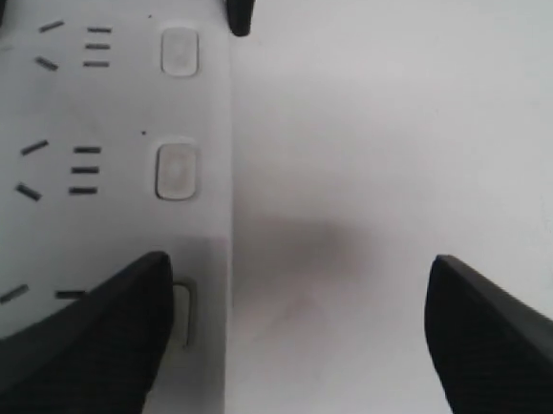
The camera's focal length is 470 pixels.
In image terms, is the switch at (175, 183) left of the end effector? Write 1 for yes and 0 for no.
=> 1
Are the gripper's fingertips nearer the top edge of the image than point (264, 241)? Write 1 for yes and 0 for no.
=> 0.
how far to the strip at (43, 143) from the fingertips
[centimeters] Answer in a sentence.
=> The Euclidean distance from the gripper fingertips to the strip at (43, 143) is 8.5 cm.
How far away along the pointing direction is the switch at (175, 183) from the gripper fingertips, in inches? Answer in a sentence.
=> The remaining forward travel before the fingers are even with the switch at (175, 183) is 1.0 in.
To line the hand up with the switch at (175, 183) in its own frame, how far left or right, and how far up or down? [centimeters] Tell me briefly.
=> Go 3.5 cm to the left and 2.6 cm up.
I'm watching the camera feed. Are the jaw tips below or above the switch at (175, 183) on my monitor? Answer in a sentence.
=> The jaw tips appear below the switch at (175, 183) in the 2D image.
